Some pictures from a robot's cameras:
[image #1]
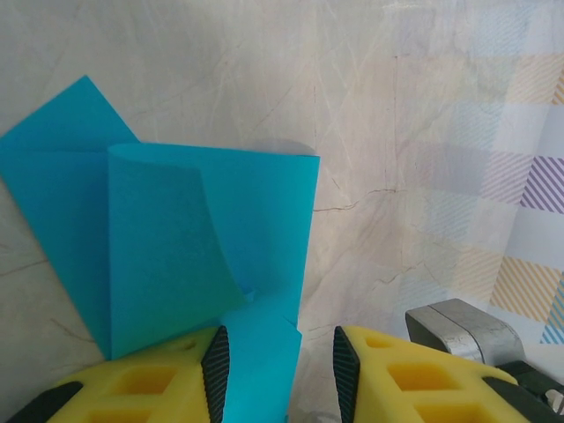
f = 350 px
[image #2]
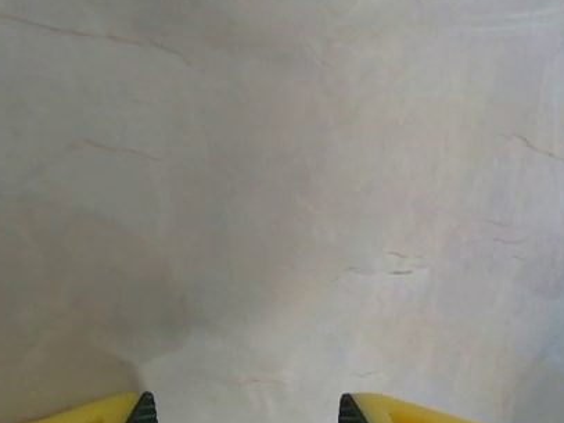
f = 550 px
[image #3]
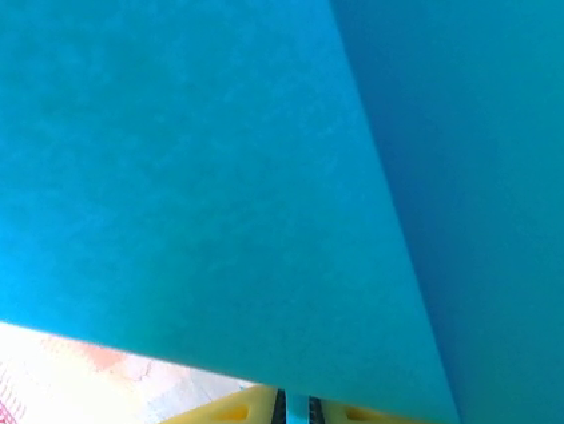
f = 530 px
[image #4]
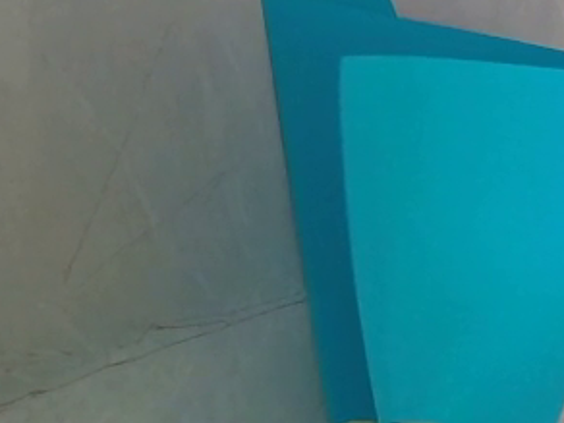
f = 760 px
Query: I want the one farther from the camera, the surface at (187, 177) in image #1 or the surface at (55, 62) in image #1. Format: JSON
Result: {"estimate": "surface at (187, 177) in image #1"}
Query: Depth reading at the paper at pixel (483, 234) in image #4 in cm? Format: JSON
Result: {"estimate_cm": 14.2}
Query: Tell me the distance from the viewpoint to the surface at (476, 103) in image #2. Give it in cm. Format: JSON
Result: {"estimate_cm": 14.7}
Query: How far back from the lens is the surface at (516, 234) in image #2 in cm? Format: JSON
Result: {"estimate_cm": 18.6}
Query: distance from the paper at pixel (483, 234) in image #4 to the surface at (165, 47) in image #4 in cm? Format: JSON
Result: {"estimate_cm": 7.3}
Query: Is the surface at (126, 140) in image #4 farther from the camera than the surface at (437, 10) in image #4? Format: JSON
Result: {"estimate": false}
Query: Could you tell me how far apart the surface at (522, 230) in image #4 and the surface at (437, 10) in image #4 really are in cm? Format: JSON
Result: {"estimate_cm": 5.0}
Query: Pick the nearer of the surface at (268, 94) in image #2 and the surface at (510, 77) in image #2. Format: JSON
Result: {"estimate": "surface at (268, 94) in image #2"}
